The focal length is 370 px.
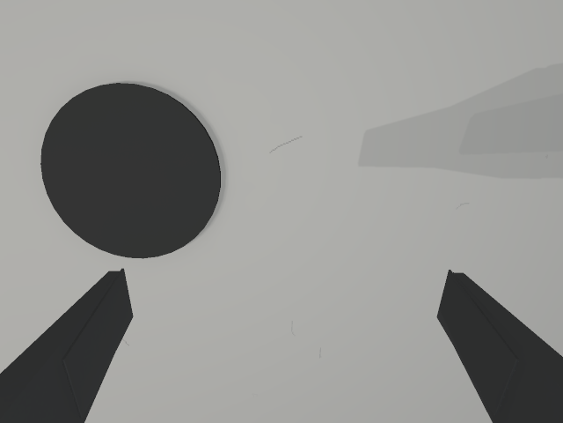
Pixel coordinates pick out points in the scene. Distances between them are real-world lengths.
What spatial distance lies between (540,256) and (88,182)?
0.923 ft

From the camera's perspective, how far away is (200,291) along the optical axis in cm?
23.7

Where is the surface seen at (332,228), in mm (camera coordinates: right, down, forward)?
(31, 11, 227)

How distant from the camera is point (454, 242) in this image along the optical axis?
0.757 ft

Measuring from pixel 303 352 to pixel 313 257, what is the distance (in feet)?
0.23

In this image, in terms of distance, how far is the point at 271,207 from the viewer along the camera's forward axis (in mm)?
222

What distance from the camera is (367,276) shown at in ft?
0.77

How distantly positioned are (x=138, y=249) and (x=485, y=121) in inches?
8.56

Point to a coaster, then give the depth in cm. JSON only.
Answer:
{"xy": [130, 170], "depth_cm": 21.1}

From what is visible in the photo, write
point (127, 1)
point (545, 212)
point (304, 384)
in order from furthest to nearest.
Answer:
point (304, 384), point (545, 212), point (127, 1)

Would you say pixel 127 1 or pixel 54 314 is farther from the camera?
pixel 54 314

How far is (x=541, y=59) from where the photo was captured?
20.2cm

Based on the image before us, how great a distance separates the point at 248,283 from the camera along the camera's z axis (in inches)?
9.29

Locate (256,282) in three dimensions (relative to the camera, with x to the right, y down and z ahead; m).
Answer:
(-0.016, 0.045, 0.236)

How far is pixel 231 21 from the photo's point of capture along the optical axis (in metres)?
0.19

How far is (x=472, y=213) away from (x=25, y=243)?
0.28 m

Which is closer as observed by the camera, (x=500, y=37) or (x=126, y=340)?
(x=500, y=37)

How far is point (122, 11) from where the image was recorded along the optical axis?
0.629ft
